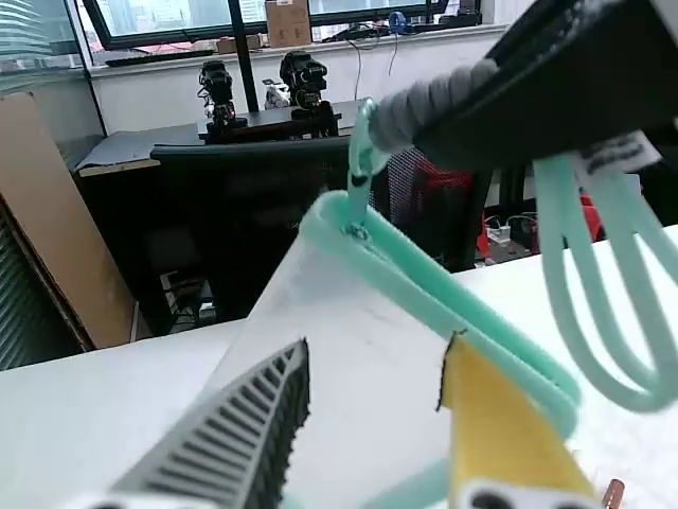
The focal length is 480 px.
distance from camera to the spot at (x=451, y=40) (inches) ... 83.8
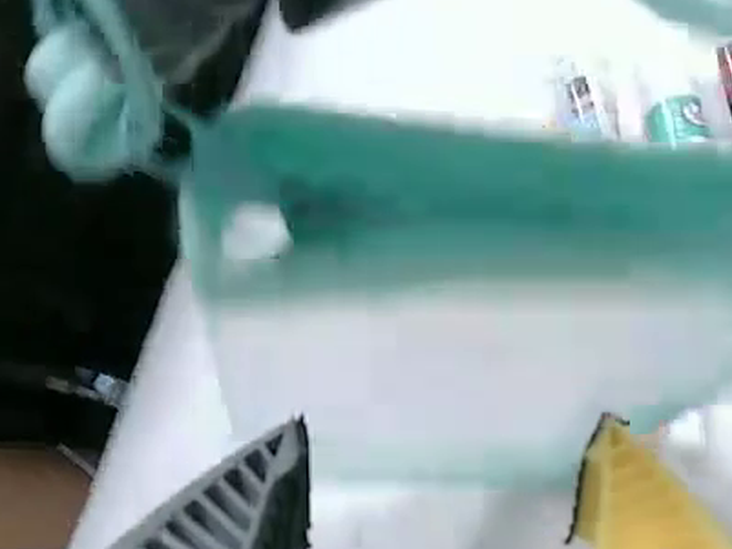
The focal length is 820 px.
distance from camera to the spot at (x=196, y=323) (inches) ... 20.3
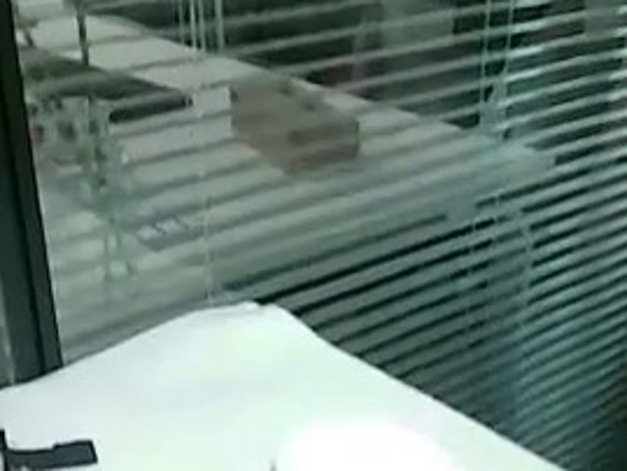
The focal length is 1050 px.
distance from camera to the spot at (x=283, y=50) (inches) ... 32.4
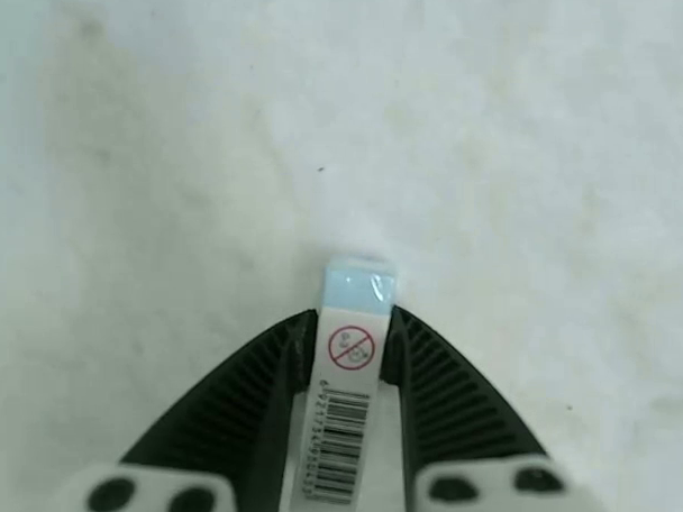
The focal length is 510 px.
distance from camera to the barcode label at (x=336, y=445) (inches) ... 5.2
